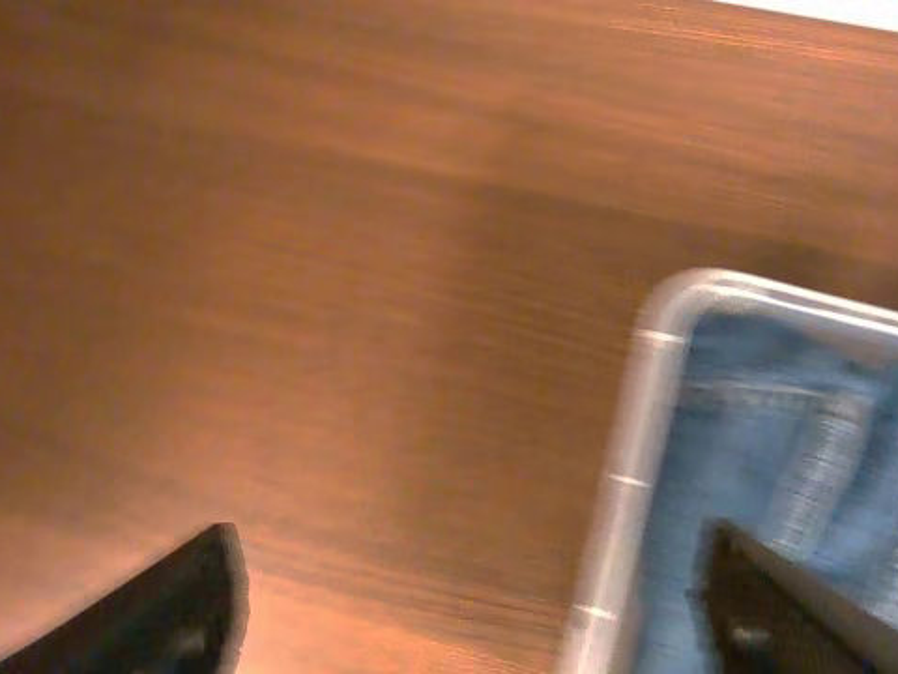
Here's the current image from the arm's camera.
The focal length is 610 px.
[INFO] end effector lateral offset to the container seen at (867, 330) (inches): right: 5.9
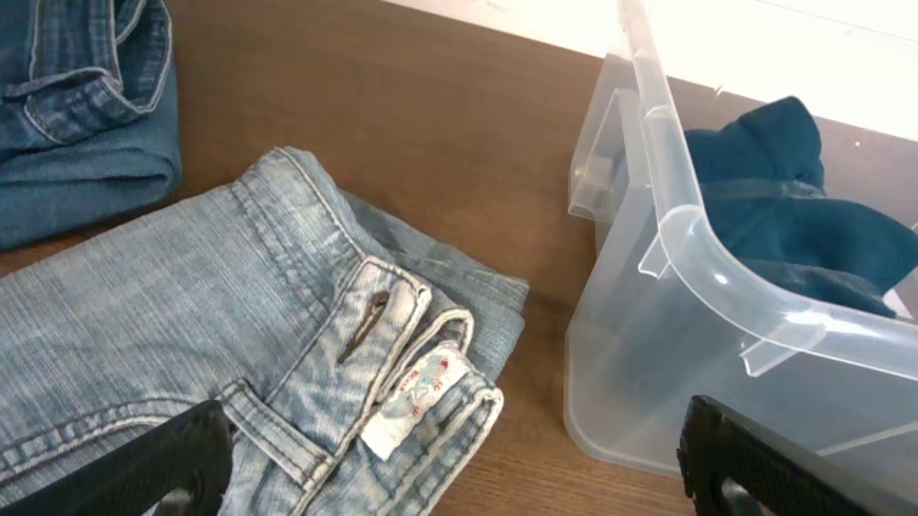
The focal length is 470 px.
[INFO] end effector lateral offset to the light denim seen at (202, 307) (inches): left: 4.1
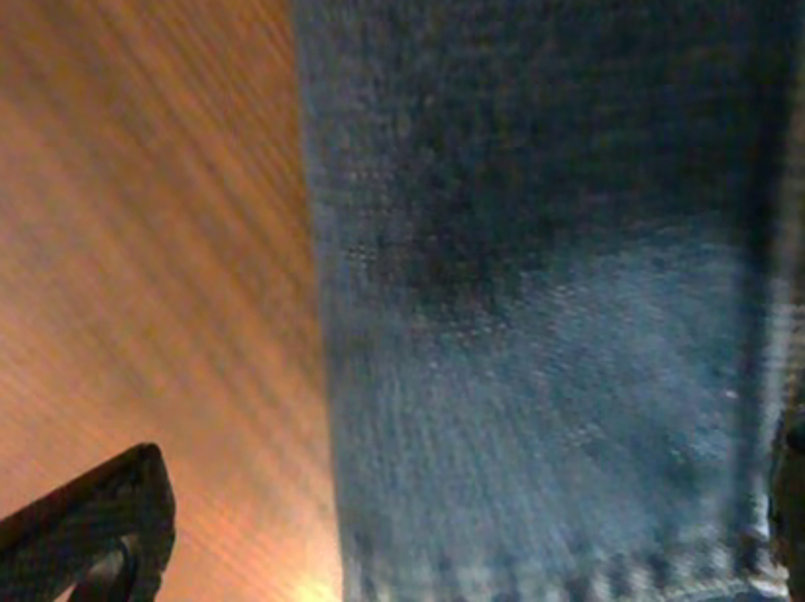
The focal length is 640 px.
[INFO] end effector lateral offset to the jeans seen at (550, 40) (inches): right: 0.5
